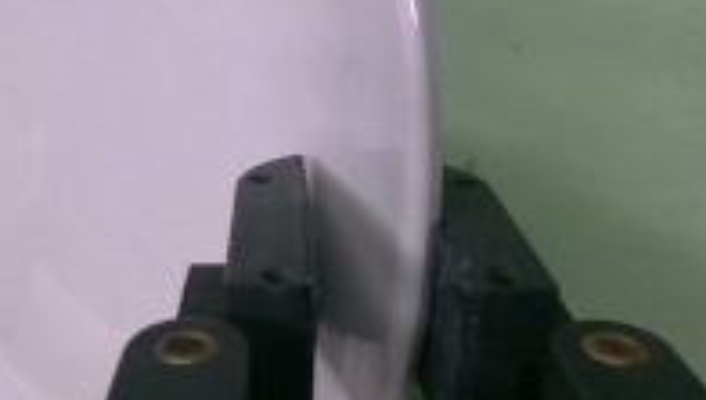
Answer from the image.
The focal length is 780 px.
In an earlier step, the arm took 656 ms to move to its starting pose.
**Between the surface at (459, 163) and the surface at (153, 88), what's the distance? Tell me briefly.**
About 58 millimeters.

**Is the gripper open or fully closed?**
Partly open

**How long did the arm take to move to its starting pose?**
656 ms

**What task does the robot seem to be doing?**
It seems to be gripping a white dish by its rim, either to pick it up or put it down.

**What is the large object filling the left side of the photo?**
A white plate or similar dish

